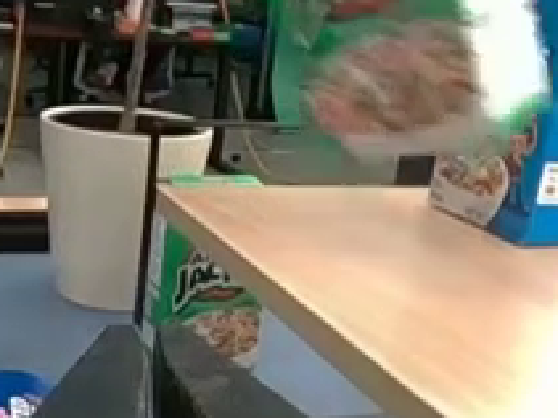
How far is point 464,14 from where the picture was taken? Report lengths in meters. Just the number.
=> 0.290
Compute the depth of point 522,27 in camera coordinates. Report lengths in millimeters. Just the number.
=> 303
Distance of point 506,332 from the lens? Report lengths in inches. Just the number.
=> 11.9
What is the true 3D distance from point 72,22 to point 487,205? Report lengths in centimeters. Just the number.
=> 375.9
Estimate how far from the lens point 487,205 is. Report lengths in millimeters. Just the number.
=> 425
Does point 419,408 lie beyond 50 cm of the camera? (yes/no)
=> No
